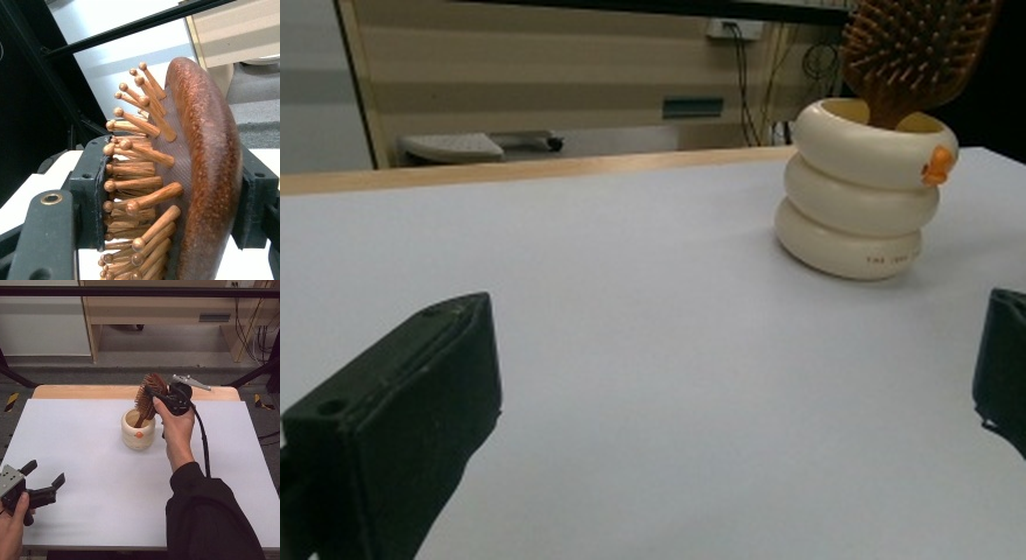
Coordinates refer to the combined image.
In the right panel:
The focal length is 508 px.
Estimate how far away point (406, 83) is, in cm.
122.5
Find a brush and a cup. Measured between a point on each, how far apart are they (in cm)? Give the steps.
Brush: pixel (917, 52), depth ≈ 29.8 cm
Cup: pixel (868, 190), depth ≈ 30.2 cm
Difference across the image ≈ 8.6 cm
Depth difference = 30.2 - 29.8 = 0.4 cm
Total distance = sqrt(difference across the image^2 + depth difference^2) = sqrt(8.6^2 + 0.4^2) = 8.6 cm
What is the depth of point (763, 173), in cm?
49.4
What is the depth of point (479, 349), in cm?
8.1
